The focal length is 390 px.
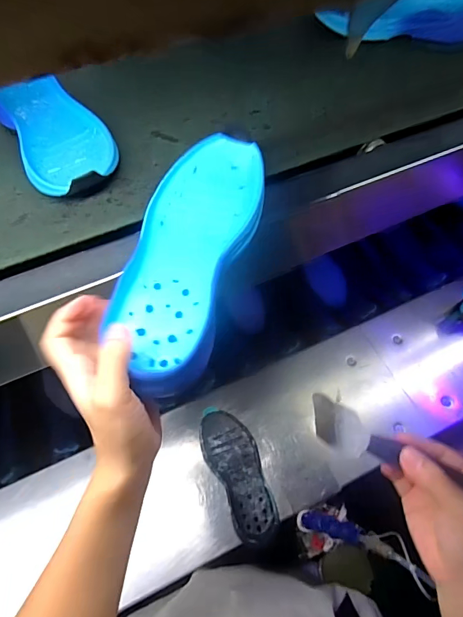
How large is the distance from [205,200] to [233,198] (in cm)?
2.6

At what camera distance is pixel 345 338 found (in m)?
0.756

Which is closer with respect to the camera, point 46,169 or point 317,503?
point 46,169

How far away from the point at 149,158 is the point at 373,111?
274 mm

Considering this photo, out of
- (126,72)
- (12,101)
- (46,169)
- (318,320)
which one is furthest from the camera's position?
(318,320)

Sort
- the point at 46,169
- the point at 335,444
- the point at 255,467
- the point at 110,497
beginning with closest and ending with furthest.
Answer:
the point at 110,497 → the point at 335,444 → the point at 46,169 → the point at 255,467

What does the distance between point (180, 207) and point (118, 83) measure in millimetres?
268

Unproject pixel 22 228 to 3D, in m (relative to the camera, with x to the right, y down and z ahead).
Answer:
(-0.204, -0.078, 0.381)

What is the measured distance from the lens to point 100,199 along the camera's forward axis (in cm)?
39.7

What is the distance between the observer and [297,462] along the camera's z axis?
0.637 meters

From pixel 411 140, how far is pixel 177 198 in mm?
271

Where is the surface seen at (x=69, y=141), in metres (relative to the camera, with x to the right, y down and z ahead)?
(-0.175, -0.180, 0.423)

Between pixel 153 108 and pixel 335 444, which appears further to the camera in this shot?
pixel 153 108

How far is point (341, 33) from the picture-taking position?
0.555m

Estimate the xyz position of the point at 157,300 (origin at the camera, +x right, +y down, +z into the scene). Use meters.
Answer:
(-0.059, -0.006, 0.310)

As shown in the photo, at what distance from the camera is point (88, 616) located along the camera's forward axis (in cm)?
26.9

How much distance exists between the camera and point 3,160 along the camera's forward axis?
429 mm

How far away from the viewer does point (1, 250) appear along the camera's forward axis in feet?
1.203

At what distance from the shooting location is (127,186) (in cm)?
40.7

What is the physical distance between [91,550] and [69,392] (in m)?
0.108

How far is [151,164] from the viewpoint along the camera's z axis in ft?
1.392

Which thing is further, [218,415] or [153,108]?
[218,415]

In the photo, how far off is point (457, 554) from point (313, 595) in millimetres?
253
